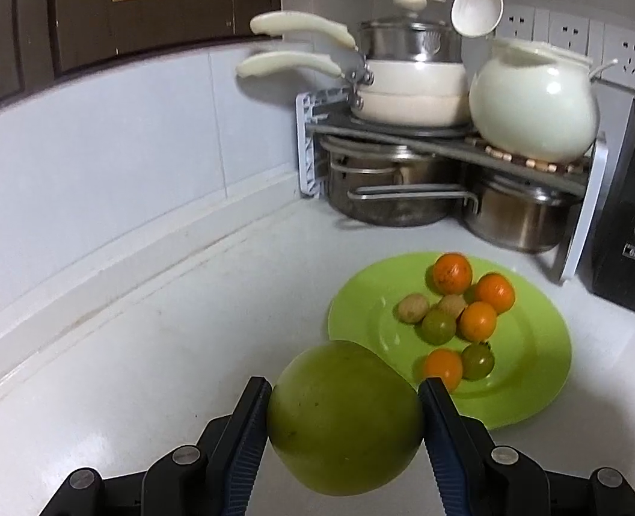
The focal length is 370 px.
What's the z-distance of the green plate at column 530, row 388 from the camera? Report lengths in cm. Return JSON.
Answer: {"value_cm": 23.6}
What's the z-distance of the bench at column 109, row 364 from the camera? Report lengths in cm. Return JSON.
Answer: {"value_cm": 30.2}
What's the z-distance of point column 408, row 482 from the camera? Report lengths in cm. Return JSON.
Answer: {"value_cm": 20.1}
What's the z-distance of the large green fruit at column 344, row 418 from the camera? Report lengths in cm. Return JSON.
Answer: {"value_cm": 8.8}
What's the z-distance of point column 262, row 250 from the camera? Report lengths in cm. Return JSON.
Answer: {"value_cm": 45.7}
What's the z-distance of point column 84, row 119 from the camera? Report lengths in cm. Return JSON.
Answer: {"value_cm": 30.6}
